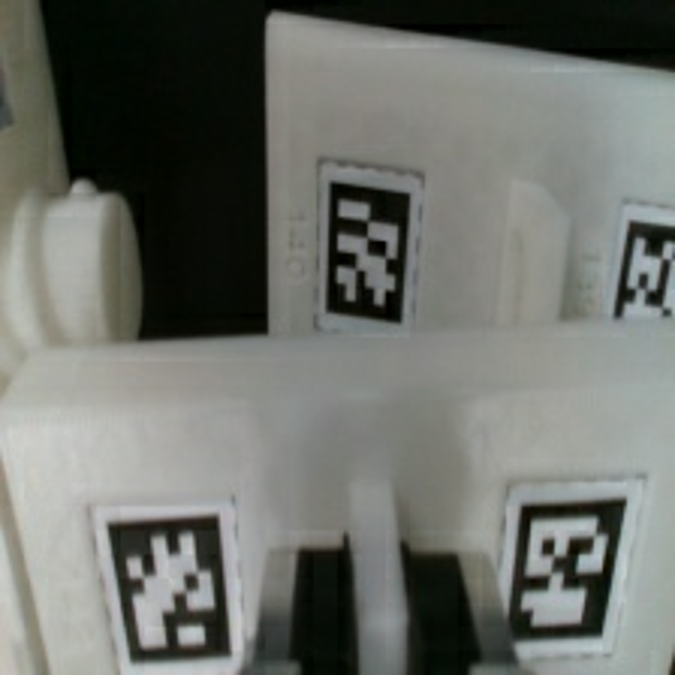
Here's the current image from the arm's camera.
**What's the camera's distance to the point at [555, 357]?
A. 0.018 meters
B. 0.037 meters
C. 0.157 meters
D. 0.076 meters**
D

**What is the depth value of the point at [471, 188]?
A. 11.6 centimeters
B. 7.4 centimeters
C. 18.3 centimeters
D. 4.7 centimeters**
A

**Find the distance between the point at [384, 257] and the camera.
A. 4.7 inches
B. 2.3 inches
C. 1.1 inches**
A

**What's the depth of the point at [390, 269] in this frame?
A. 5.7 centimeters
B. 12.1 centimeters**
B

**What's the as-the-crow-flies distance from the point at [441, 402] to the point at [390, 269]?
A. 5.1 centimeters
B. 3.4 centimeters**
A

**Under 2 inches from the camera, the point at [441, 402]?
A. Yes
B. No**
B

